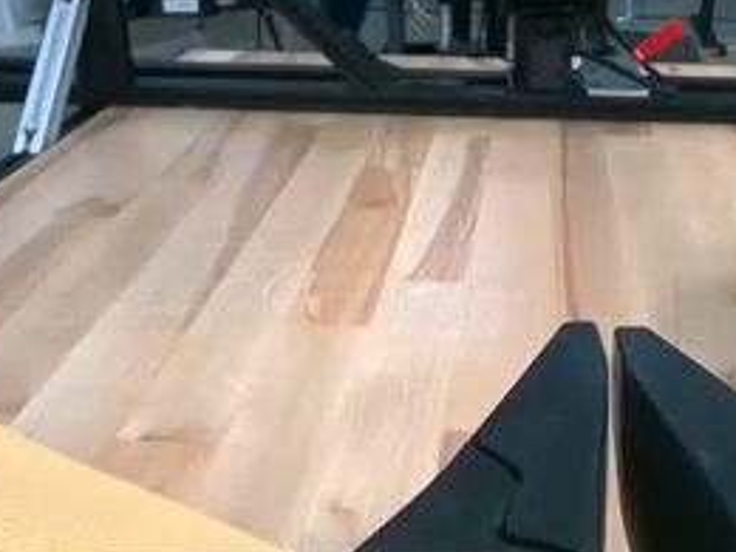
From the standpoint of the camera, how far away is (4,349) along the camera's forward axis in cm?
46.8

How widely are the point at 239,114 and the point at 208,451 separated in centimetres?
45.2

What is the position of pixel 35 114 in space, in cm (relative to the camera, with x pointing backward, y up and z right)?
(-72.5, 12.1, -24.0)

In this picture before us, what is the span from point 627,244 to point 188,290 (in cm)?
24.7

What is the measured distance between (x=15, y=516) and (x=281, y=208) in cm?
39.1

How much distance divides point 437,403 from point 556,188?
0.851 feet

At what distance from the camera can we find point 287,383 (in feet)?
1.402

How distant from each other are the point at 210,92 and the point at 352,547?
543 millimetres

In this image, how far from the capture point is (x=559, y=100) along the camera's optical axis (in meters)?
0.748

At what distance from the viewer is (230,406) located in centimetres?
41.5

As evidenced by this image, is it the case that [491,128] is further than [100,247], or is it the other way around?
[491,128]

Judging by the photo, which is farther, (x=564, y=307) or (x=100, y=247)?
(x=100, y=247)

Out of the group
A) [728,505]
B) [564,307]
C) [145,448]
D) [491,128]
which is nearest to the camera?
[728,505]

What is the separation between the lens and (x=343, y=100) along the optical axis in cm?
78.3

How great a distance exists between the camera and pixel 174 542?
292 mm

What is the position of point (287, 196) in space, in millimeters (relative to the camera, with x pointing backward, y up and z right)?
(-624, 53, -50)

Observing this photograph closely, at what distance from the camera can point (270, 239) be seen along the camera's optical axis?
565 millimetres

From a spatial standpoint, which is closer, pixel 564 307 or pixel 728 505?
pixel 728 505

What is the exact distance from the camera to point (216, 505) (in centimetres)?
36.0

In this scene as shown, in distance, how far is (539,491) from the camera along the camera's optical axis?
0.220 ft

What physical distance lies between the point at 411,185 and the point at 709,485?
1.873ft

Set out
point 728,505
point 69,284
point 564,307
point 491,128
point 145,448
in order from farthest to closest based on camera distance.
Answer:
point 491,128 > point 69,284 > point 564,307 > point 145,448 > point 728,505

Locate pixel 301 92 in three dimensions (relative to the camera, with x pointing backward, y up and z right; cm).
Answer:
(-78.7, 15.5, -5.3)
